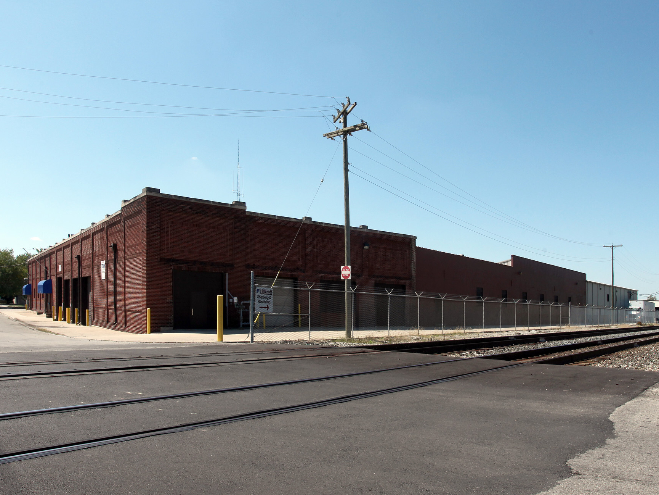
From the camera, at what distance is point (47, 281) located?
46.3 metres

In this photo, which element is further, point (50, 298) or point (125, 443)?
point (50, 298)

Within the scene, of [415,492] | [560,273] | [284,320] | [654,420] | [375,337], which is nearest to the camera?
[415,492]

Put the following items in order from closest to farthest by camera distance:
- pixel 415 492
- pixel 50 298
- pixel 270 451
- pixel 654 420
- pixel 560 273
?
1. pixel 415 492
2. pixel 270 451
3. pixel 654 420
4. pixel 50 298
5. pixel 560 273

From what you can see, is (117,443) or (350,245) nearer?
(117,443)

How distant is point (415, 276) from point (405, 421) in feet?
106

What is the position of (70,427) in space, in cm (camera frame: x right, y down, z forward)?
(-290, 201, 578)

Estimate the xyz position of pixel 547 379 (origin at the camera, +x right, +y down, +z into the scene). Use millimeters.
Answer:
(4700, 2842, 11200)

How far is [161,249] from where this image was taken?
2540 cm

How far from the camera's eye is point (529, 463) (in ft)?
16.9

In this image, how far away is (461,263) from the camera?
4441 cm

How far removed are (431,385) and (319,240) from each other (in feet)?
75.7

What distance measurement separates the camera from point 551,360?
15.3 meters

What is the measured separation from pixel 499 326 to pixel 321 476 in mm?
40309

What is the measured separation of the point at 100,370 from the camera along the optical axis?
996 centimetres

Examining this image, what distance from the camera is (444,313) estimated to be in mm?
40742

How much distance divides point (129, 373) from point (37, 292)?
54.0 m

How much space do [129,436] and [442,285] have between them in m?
38.3

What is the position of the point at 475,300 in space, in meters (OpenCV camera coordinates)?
(10.80, 3.95, 38.34)

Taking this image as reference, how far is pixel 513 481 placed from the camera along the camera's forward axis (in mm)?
4602

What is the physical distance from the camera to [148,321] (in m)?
24.3

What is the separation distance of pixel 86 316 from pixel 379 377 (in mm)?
30332

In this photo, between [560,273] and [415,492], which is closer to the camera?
[415,492]
